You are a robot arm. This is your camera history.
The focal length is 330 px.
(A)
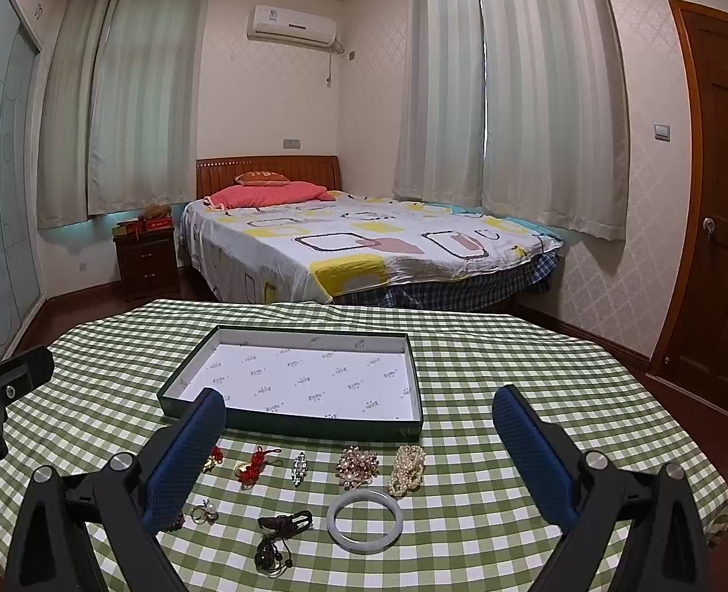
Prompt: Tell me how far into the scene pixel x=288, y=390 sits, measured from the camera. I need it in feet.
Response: around 1.4 feet

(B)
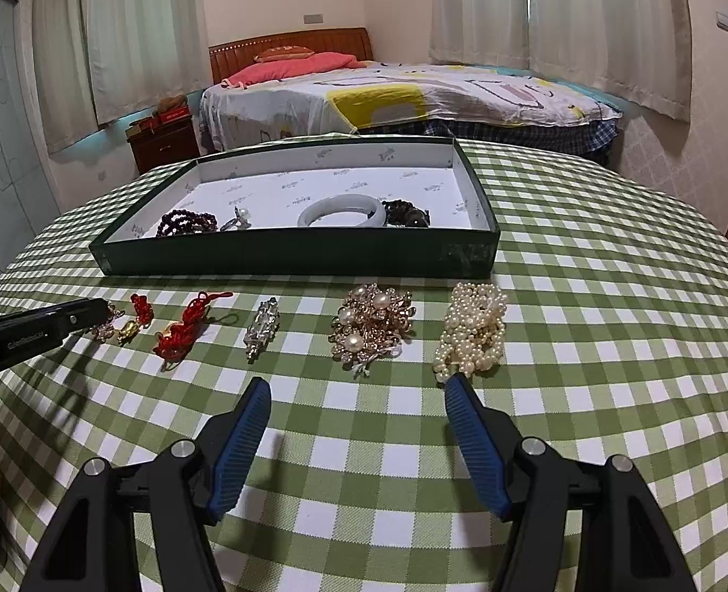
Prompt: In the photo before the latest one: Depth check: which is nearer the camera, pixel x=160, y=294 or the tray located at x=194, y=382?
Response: the tray located at x=194, y=382

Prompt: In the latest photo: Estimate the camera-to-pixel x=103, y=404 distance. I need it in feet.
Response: around 0.5 feet

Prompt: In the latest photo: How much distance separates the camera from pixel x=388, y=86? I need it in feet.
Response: around 1.9 feet

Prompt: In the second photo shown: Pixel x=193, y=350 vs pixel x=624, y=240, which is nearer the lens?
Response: pixel x=193, y=350

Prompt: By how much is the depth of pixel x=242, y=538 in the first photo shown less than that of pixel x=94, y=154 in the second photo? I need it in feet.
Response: 4.7 feet

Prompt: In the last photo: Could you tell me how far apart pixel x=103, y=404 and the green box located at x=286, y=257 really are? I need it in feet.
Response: around 0.5 feet

